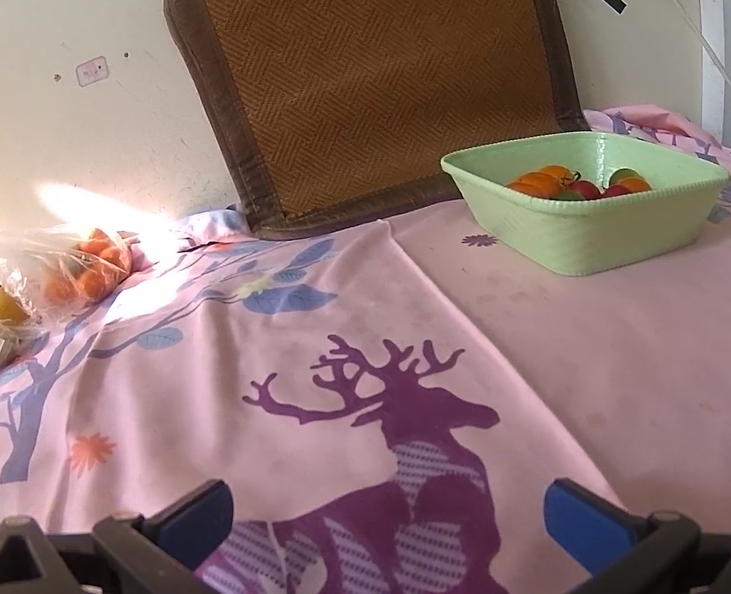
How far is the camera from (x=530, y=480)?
0.550 ft

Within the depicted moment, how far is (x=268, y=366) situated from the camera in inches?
10.43

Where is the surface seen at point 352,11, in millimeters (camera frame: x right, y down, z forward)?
(-16, -288, 439)

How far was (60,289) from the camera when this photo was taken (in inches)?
15.26

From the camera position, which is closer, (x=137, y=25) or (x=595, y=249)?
(x=595, y=249)

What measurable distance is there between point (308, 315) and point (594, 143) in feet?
0.98

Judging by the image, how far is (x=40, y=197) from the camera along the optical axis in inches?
17.94

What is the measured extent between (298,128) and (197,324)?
0.829ft

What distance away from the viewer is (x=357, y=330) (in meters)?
0.28

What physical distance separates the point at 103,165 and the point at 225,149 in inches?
5.33

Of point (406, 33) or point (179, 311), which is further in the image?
point (406, 33)

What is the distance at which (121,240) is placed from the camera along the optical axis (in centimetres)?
48.3

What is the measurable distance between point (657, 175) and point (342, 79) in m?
0.31

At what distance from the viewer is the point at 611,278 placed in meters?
0.28

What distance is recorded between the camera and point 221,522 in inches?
4.78

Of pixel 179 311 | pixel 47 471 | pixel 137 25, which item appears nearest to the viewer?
pixel 47 471

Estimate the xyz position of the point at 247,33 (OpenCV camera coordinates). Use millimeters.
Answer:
(-116, -261, 429)

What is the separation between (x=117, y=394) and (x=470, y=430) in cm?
20.9

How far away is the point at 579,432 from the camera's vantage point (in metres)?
0.18

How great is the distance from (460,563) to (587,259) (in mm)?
198

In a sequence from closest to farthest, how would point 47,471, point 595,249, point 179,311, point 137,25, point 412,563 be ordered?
1. point 412,563
2. point 47,471
3. point 595,249
4. point 179,311
5. point 137,25

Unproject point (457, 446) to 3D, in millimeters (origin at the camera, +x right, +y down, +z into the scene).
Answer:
(37, 60, 191)

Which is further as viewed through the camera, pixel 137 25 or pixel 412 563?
pixel 137 25
